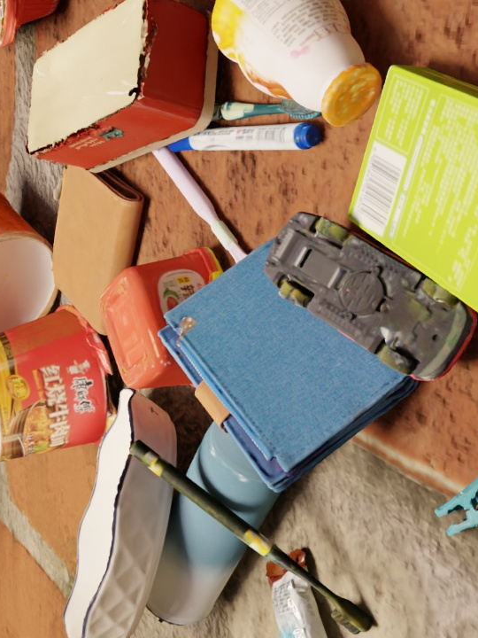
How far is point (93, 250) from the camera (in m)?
0.695
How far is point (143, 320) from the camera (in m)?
0.539
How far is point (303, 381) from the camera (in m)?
0.461
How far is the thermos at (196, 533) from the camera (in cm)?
56.9
